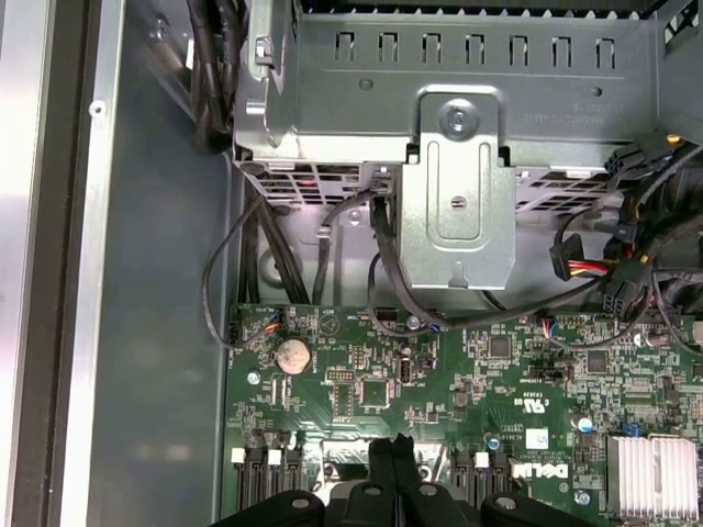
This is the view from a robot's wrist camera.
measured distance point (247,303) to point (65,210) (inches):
6.0
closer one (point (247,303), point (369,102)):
point (369,102)
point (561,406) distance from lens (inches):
10.1
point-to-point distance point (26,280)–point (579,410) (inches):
10.8
